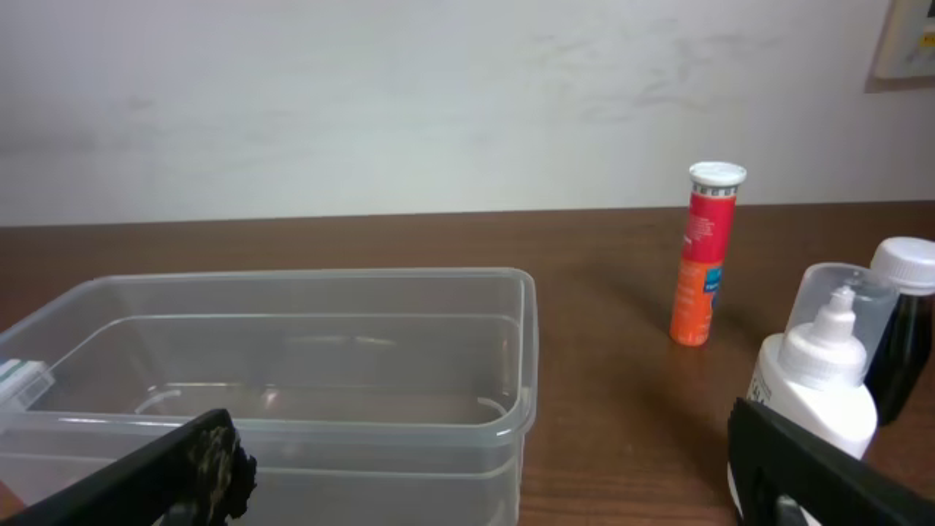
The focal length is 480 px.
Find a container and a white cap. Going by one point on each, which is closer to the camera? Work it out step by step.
Container: pixel (365, 366), depth ≈ 34.1 cm
White cap: pixel (903, 257), depth ≈ 24.6 cm
Comparison: 24.6 < 34.1
Answer: white cap
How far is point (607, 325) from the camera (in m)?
0.40
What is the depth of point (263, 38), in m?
0.57
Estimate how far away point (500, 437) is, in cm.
19.3
